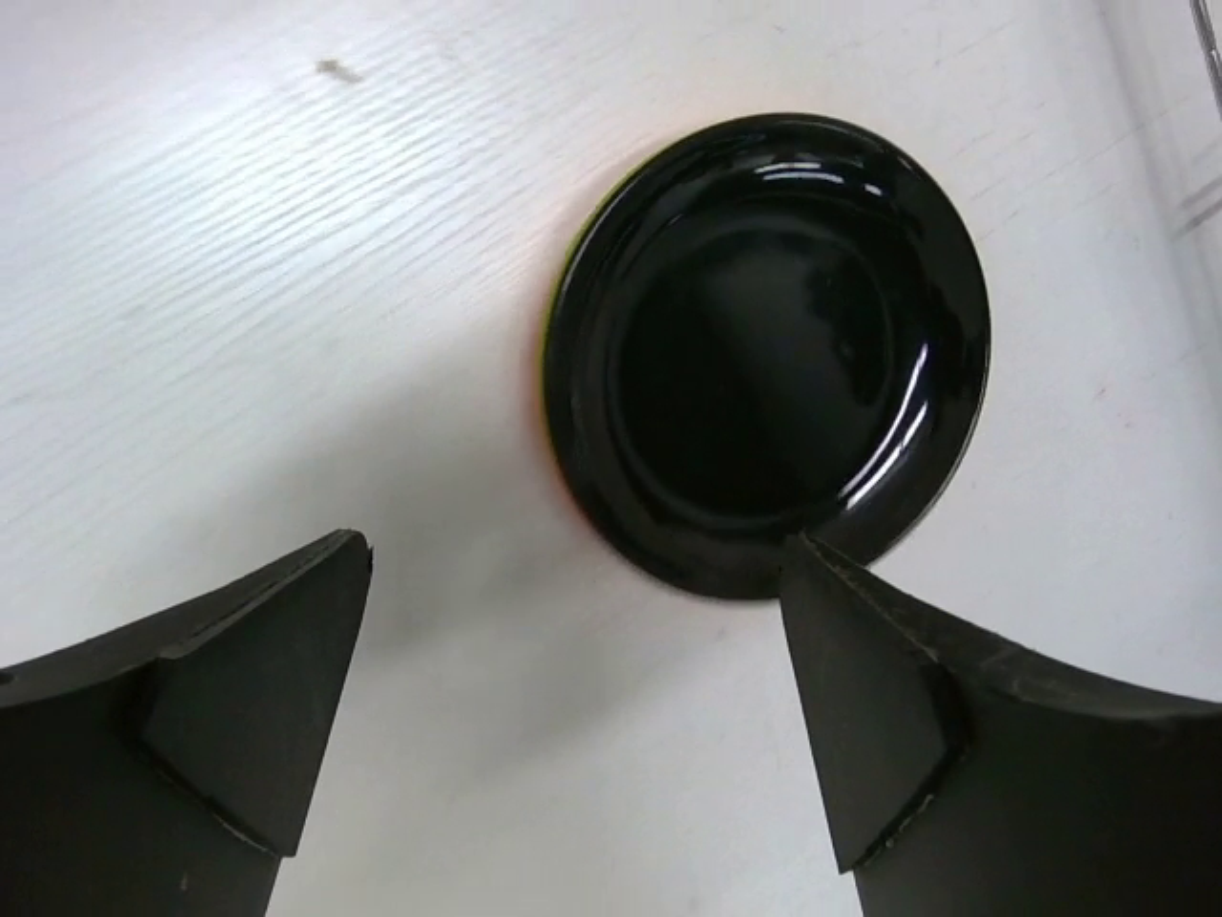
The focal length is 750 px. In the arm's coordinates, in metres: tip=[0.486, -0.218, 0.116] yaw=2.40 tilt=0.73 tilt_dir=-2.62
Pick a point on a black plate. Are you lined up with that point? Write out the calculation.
Black plate: pixel (764, 352)
Going straight down, the gripper lands at: (501, 459)
Gap right in the picture ≈ 0.082 m
Gap up in the picture ≈ 0.035 m
Picture right, in the arm's axes = (cos(yaw), sin(yaw)) = (cos(2.40), sin(2.40)) = (-0.737, 0.675)
Picture up, in the arm's axes = (-sin(yaw), cos(yaw)) = (-0.675, -0.737)
Move = gap right × picture right + gap up × picture up = 0.082 × (-0.737, 0.675) + 0.035 × (-0.675, -0.737) = (-0.084, 0.030) m
New position = tip + move = (0.486, -0.218) + (-0.084, 0.030) = (0.402, -0.188) m
Length of the move = √((-0.084)² + 0.030²) = 0.089 m
Lined up (within 0.02 m)? 0.089 ≥ 0.02, so no
